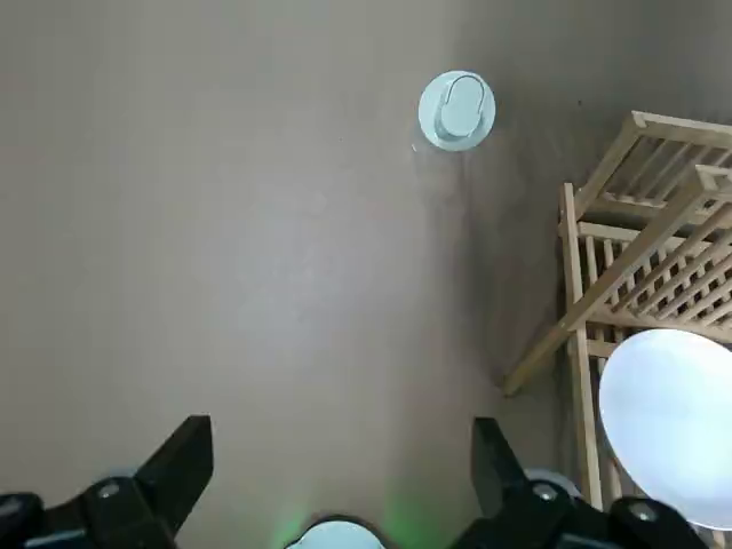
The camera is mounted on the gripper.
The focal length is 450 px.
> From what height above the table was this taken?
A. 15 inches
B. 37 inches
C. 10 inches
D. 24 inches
D
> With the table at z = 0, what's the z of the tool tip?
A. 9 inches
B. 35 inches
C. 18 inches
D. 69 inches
C
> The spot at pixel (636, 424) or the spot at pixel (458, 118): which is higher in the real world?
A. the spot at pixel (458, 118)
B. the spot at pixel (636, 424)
A
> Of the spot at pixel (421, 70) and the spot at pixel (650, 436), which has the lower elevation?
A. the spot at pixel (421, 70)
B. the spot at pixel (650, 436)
A
